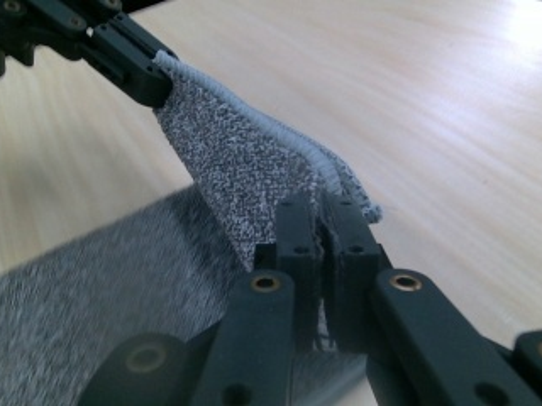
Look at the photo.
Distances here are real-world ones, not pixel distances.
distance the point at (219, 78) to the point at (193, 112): 0.184 m
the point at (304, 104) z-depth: 0.292 m
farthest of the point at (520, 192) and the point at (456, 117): the point at (456, 117)
